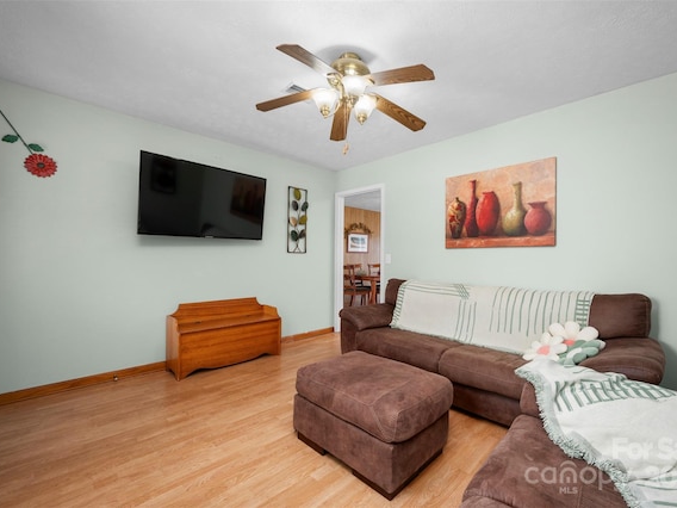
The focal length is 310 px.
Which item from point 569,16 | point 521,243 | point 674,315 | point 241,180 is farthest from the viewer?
point 241,180

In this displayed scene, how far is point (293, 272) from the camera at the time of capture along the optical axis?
4.15 meters

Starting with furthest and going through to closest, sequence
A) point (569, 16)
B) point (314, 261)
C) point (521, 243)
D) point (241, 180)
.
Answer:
point (314, 261)
point (241, 180)
point (521, 243)
point (569, 16)

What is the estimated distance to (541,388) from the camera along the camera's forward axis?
48.5 inches

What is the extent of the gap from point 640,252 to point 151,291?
412 cm

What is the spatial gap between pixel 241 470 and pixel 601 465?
62.1 inches

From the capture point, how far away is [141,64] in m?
2.13

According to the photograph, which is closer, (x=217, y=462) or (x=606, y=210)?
(x=217, y=462)

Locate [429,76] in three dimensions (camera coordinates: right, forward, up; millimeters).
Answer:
(471, 1561, 908)

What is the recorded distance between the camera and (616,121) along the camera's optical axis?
2.21 metres

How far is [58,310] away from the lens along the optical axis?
2.64 m

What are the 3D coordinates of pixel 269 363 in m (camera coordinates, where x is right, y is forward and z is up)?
(-0.71, 3.26, -1.14)

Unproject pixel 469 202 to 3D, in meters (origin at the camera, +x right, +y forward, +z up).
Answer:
(1.33, 3.06, 0.53)

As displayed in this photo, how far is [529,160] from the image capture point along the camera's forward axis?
266 centimetres

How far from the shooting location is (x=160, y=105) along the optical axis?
2722 millimetres

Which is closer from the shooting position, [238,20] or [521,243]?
[238,20]

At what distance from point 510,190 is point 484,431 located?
2011 mm

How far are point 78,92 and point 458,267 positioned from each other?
3656 mm

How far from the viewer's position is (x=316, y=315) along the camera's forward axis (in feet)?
14.3

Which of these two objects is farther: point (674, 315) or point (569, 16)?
point (674, 315)

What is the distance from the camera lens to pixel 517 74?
206 centimetres

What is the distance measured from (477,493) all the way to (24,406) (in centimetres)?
315

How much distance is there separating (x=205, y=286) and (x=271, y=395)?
1.49 m
